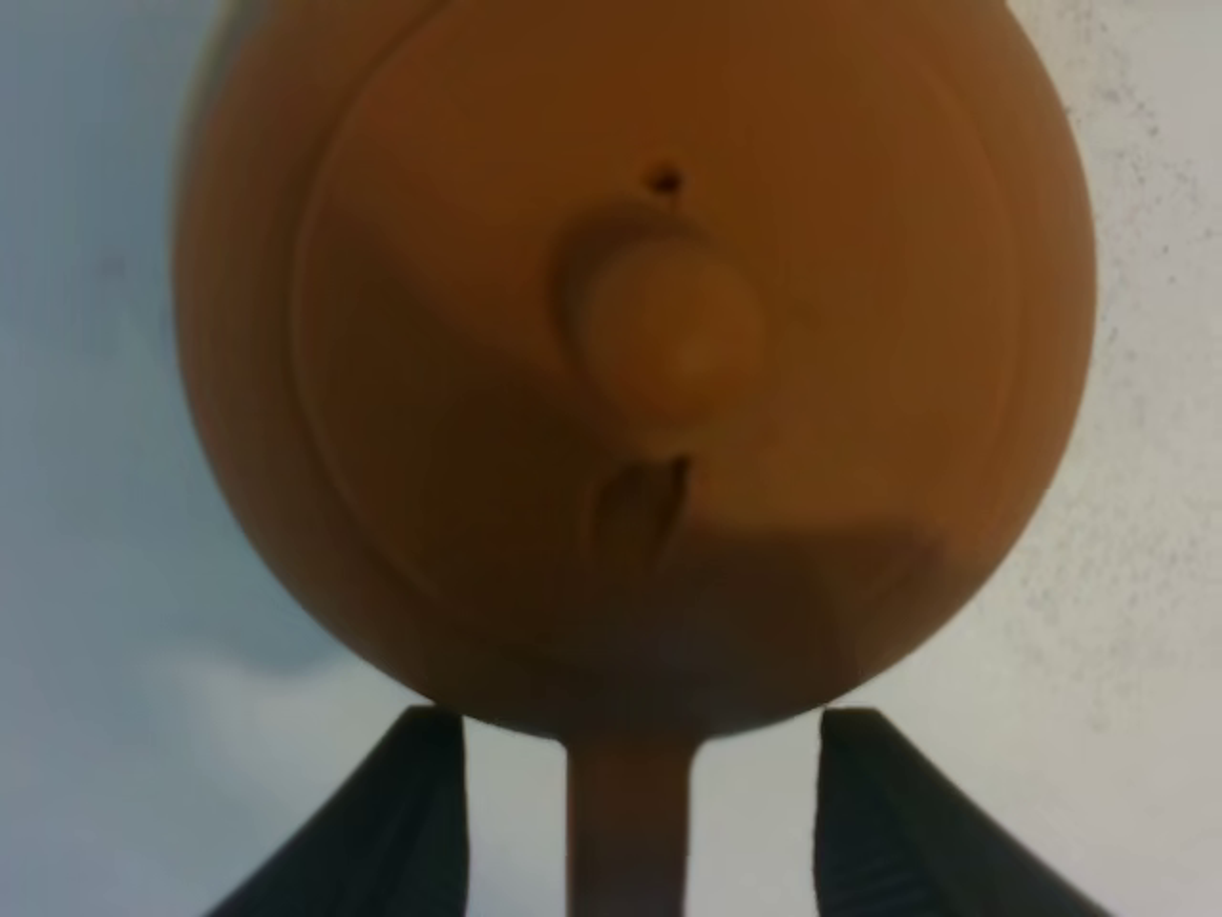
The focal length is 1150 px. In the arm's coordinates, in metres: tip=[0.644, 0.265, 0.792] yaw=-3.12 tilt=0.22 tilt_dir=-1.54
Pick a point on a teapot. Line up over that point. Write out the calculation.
Teapot: pixel (631, 344)
Going straight down, the gripper lands at: (651, 747)
Error right in the image ~ -0.002 m
Error up in the image ~ 0.045 m
Image right, in the arm's axes = (cos(yaw), sin(yaw)) = (cos(-3.12), sin(-3.12)) = (-1.000, -0.022)
Image up, in the arm's axes = (-sin(yaw), cos(yaw)) = (0.022, -1.000)
Move = error right * image right + error up * image up = -0.002 * (-1.000, -0.022) + 0.045 * (0.022, -1.000) = (0.003, -0.045) m
New position = tip + move = (0.644, 0.265) + (0.003, -0.045) = (0.647, 0.220) m
Distance to move = sqrt(0.003**2 + (-0.045)**2) = 0.045 m
Lined up before the move (within 0.02 m)? 0.045 >= 0.02, so no
